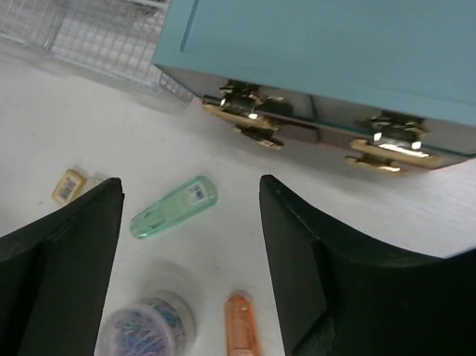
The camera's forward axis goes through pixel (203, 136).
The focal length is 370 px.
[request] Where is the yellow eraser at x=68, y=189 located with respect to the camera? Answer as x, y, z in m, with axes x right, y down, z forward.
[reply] -0.130, 0.050, 0.351
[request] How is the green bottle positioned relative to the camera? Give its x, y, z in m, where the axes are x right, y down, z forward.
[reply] -0.006, 0.048, 0.307
